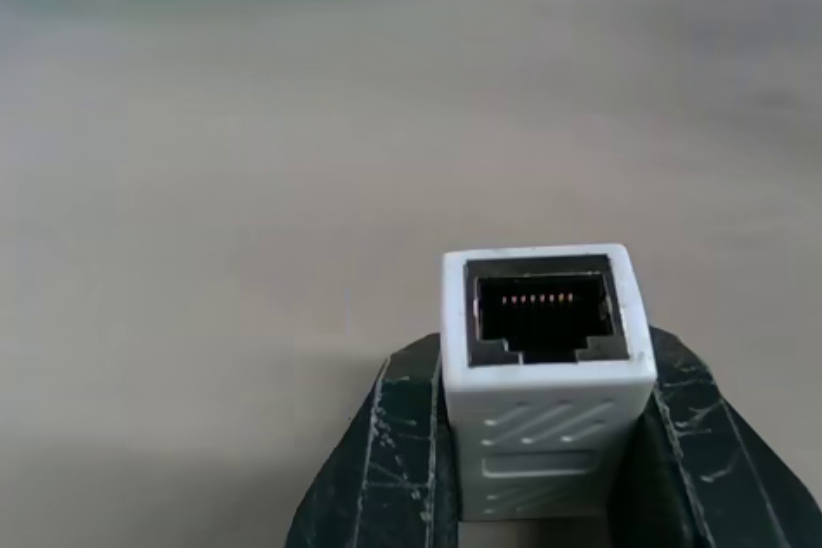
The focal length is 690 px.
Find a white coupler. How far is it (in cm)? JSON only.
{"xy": [547, 396], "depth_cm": 7.0}
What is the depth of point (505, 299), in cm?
8.0
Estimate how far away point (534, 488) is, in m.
0.083
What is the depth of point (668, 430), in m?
0.068
